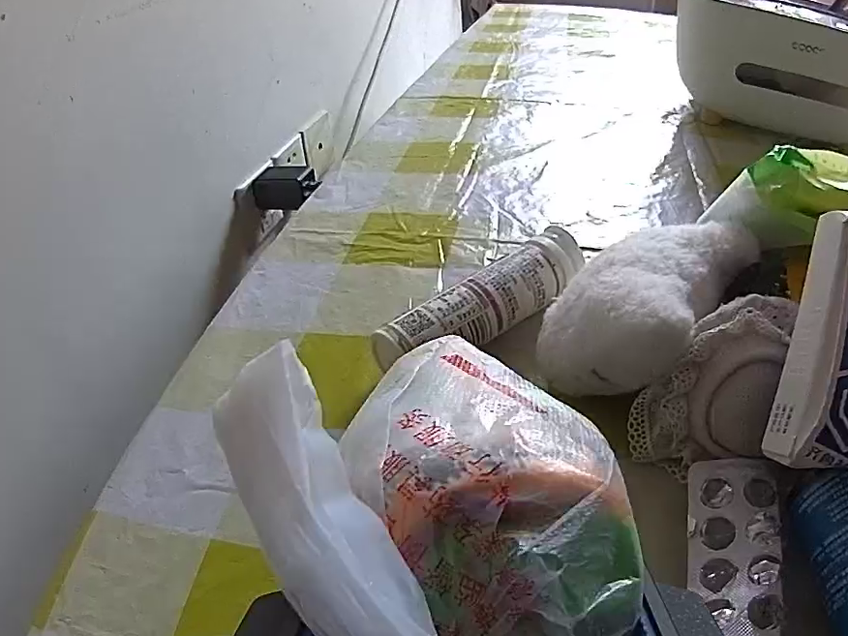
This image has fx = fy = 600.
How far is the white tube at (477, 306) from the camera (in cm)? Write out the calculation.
True size ≈ 2.7 cm
Edge pixels: (462, 280), (496, 337)
Size in the image = √((496 − 462)² + (337 − 280)²) = 66 px
Distance = focal length × true size ÷ size in the image = 600 × 2.7 ÷ 66 = 24.5 cm
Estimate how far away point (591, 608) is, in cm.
9.1
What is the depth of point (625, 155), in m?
0.404
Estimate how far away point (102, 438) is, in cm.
45.7
